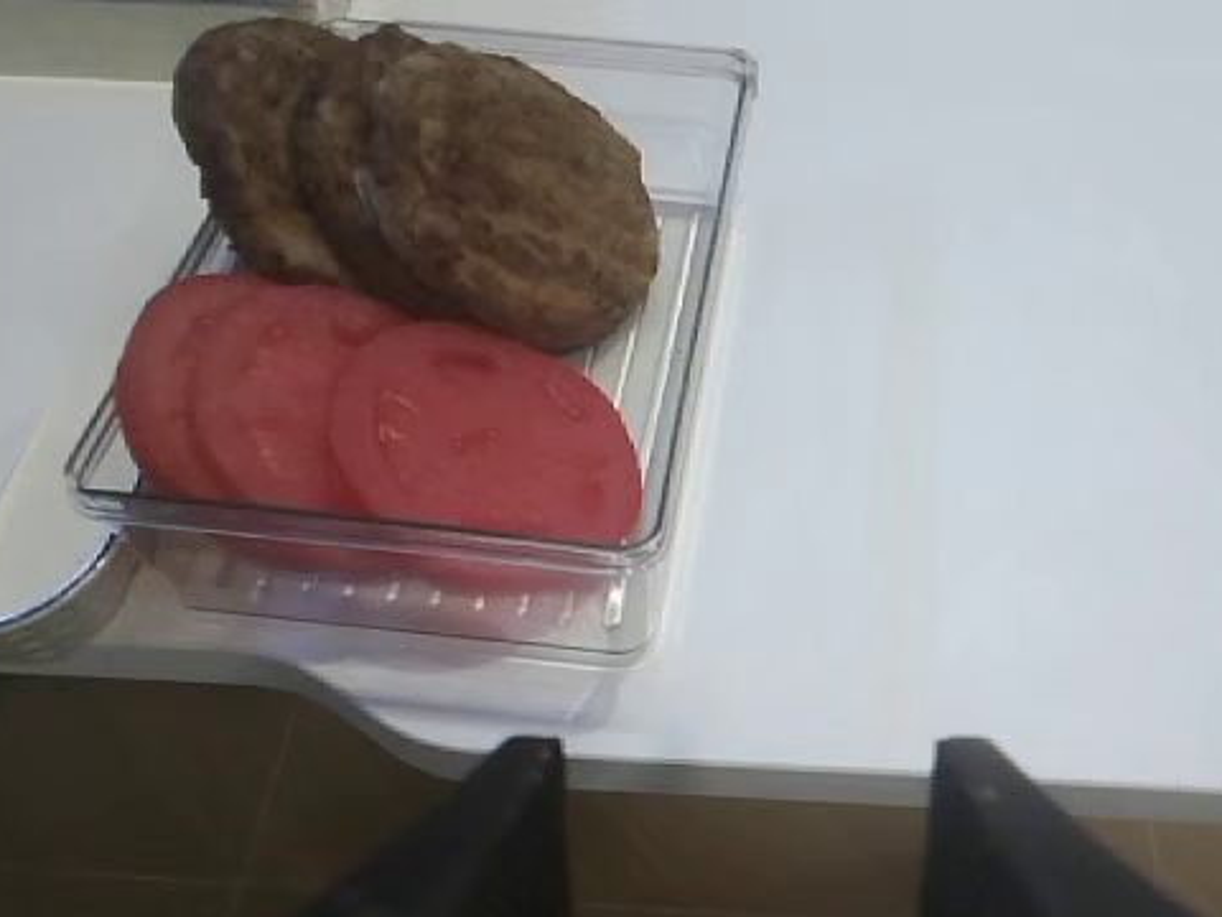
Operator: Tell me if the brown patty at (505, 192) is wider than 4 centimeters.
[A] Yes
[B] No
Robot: A
